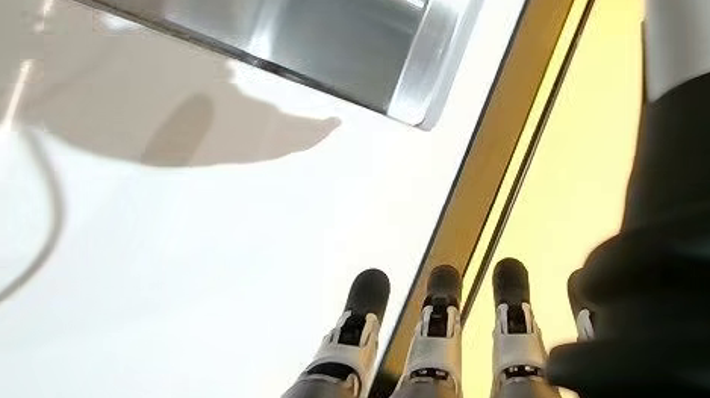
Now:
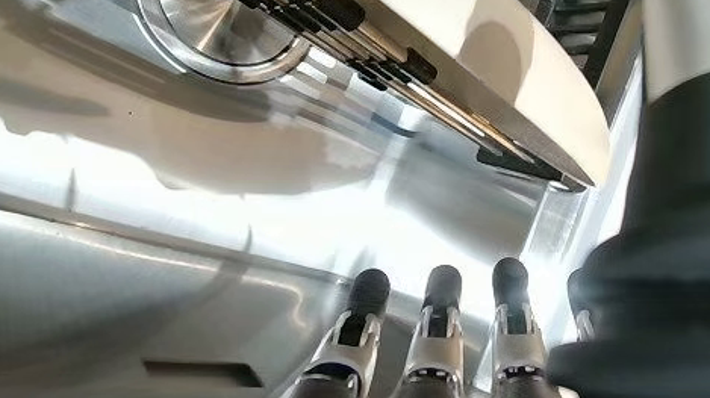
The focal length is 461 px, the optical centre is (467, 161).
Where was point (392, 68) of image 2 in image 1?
out of view
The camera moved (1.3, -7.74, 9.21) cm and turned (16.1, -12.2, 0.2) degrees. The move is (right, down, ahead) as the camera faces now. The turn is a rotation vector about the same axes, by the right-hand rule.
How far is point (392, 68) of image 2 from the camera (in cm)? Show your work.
In image 1: out of view, so can't triangulate
Depth by eye ~ 23.1 cm
